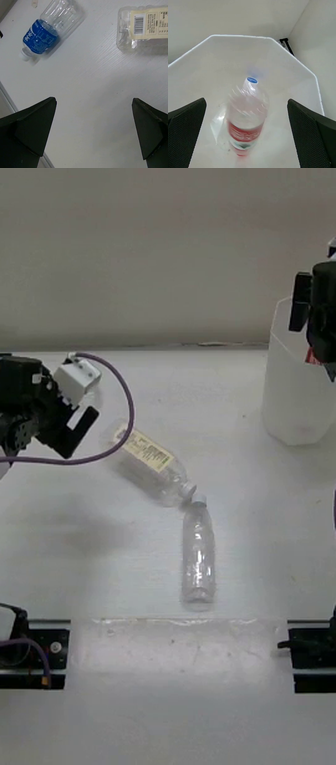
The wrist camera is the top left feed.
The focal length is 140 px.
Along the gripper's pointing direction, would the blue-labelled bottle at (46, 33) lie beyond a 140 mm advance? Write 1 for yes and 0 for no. 1
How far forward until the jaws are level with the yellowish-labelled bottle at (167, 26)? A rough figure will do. 140 mm.
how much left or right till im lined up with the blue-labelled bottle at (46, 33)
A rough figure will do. Left by 120 mm.
